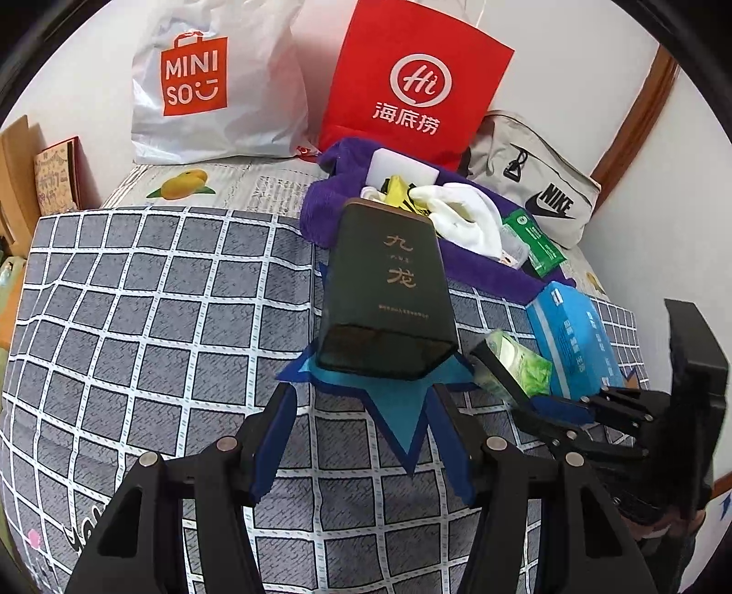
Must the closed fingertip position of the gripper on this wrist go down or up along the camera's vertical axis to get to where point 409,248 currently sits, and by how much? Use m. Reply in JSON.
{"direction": "up", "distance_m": 0.083}

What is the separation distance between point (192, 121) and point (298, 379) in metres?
0.307

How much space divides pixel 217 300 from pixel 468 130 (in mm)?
411

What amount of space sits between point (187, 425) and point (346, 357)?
11.2 centimetres

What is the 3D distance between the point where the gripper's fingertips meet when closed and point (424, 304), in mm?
66

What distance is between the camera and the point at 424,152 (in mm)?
372

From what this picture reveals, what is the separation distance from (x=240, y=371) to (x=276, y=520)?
97mm

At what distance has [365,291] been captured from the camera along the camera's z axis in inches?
6.23

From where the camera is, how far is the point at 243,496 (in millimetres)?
61

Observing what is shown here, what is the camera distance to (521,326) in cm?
27.9

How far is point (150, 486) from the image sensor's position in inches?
1.92

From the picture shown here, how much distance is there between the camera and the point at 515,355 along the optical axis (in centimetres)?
22.2

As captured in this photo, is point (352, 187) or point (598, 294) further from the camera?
point (598, 294)

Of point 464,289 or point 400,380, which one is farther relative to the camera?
point 464,289

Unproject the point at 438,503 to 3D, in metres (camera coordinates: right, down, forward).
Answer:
(0.052, 0.124, 0.153)

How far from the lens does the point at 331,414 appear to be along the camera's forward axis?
17.4 cm

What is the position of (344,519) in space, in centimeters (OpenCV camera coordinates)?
(-1.0, 12.0, 13.5)

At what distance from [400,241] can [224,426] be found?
16.9cm

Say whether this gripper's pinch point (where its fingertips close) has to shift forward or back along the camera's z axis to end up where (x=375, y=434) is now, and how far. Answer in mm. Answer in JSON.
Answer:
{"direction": "forward", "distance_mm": 43}

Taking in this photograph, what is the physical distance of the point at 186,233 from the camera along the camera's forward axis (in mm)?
202

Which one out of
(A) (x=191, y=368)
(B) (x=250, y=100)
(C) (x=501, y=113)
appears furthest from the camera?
(C) (x=501, y=113)

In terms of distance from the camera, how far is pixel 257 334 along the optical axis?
0.612 ft

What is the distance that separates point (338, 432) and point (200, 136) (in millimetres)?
348

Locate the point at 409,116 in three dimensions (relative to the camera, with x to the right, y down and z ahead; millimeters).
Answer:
(70, -287, 323)

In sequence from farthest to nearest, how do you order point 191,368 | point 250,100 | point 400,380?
point 250,100
point 400,380
point 191,368

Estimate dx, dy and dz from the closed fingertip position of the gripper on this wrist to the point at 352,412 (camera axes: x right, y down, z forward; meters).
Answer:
(-0.005, 0.028, 0.049)

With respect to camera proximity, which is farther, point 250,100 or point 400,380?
point 250,100
